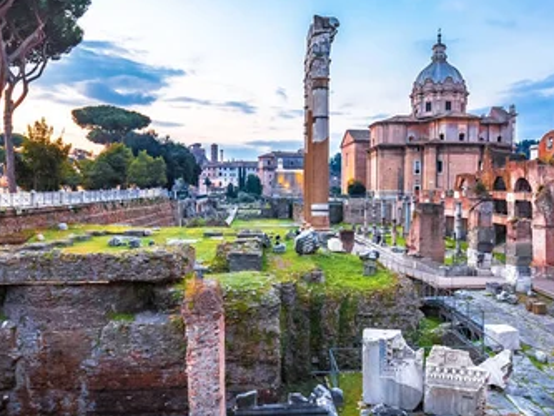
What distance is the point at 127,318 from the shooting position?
27.8 feet

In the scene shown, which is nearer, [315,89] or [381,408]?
[381,408]

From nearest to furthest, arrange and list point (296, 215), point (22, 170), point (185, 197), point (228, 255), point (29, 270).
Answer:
point (29, 270), point (228, 255), point (22, 170), point (296, 215), point (185, 197)

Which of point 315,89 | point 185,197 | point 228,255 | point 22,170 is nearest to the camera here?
point 228,255

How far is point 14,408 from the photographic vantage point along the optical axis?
8.58 meters

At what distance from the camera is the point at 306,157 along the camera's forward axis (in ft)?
55.4

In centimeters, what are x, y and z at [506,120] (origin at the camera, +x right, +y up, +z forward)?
(2460, 934, 5015)

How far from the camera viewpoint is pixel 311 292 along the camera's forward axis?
31.6 feet

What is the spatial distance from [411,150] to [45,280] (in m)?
44.7

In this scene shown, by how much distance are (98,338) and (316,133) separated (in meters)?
9.70

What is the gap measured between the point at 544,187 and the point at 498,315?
9006 millimetres

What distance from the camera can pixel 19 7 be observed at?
20952 mm

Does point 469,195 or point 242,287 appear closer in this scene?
point 242,287

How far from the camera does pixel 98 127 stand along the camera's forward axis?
51951 millimetres

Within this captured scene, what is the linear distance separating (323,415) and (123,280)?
162 inches

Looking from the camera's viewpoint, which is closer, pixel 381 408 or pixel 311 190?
pixel 381 408

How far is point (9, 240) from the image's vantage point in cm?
1250

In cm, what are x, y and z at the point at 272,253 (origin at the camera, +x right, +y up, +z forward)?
(-10, -124, 1318)

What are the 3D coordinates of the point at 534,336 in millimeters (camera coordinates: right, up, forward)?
(5820, -2900, 10580)

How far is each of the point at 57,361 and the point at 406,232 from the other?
75.6 ft

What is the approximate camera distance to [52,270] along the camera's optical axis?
871 cm

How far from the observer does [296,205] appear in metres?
35.9

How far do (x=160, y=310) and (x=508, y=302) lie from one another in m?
10.3
